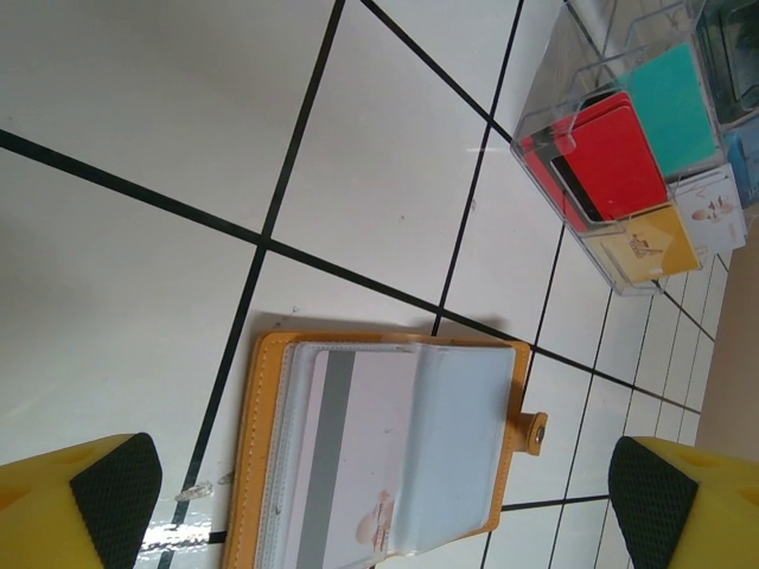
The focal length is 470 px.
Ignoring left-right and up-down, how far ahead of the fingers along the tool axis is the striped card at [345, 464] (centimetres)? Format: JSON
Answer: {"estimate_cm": 6.1}
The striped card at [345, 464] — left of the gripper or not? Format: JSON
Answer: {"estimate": true}
